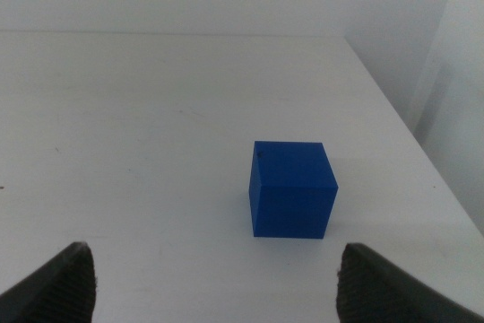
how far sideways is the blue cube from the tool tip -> Right 5.6 centimetres
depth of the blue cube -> Roughly 27.2 centimetres
